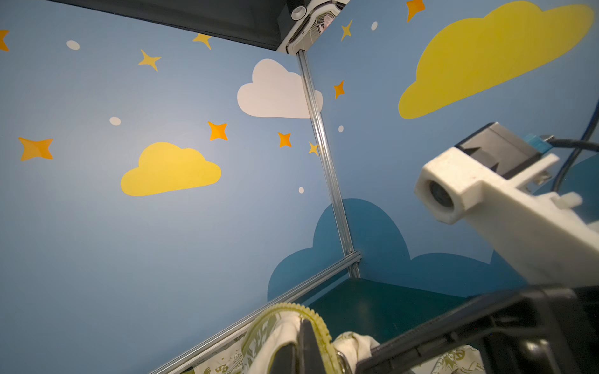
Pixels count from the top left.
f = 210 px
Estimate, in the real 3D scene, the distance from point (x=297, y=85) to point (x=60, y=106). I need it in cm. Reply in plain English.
The straight-line distance between point (x=297, y=85) and point (x=60, y=106) is 72.3 cm.

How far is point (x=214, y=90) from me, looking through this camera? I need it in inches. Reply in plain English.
Seen from the camera, point (x=214, y=90) lies at a depth of 28.0 in.

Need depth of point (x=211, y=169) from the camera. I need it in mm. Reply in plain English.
The z-distance from the camera to point (x=211, y=169) is 657 mm.

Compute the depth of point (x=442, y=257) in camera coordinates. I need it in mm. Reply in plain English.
Point (x=442, y=257) sits 659 mm from the camera.

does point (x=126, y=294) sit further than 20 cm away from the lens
yep

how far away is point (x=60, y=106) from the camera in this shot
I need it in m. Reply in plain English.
From the viewpoint of this photo, point (x=60, y=106) is 0.491 m away.

